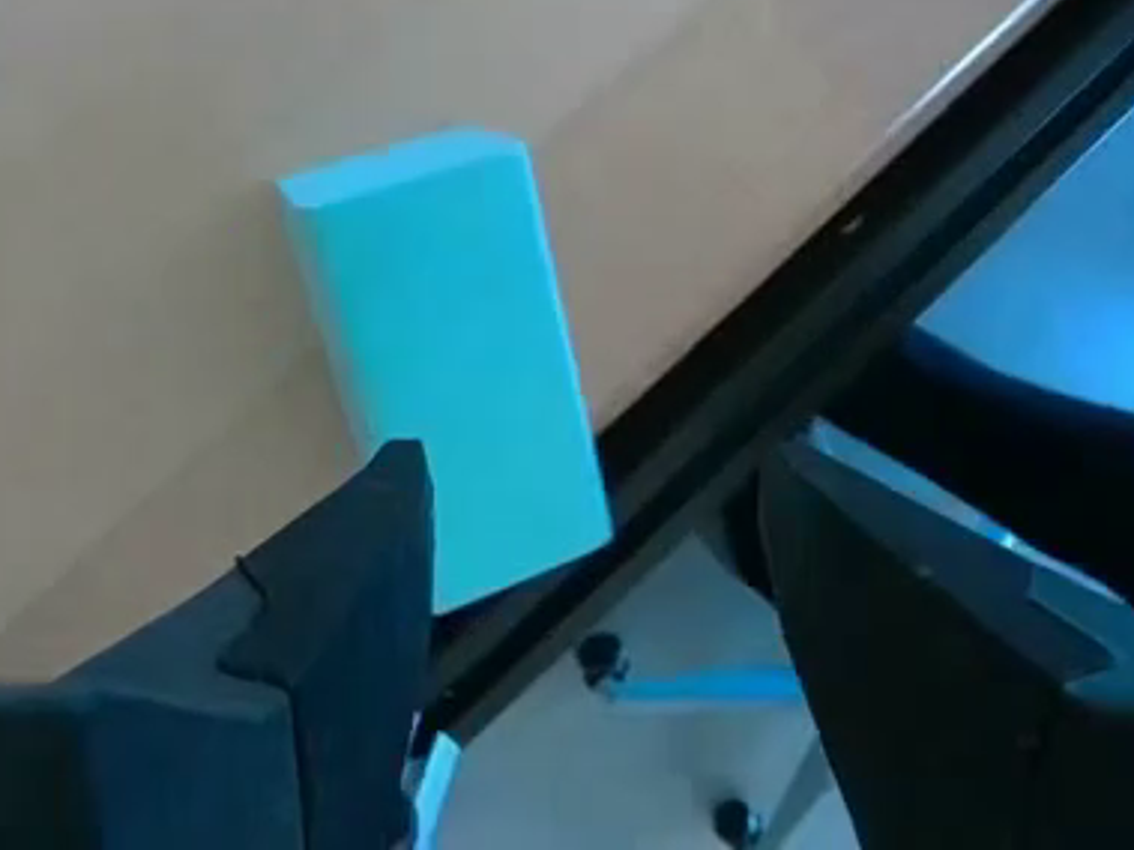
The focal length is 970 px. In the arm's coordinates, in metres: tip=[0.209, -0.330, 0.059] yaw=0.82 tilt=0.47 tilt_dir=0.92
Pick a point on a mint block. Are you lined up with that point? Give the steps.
Mint block: pixel (447, 357)
Spot straight below the gripper: (434, 373)
Offset right in the image ≈ 0.003 m
Offset up in the image ≈ 0.003 m
Image right, in the arm's axes = (cos(yaw), sin(yaw)) = (cos(0.82), sin(0.82)) = (0.682, 0.731)
Image up, in the arm's axes = (-sin(yaw), cos(yaw)) = (-0.731, 0.682)
Move = offset right · image right + offset up · image up = 0.003 · (0.682, 0.731) + 0.003 · (-0.731, 0.682) = (0.000, 0.004) m
Goal = tip + move = (0.209, -0.330) + (0.000, 0.004) = (0.209, -0.326) m
Length of the move = √(0.000² + 0.004²) = 0.004 m
Lined up (within 0.02 m)? 0.004 < 0.02, so yes
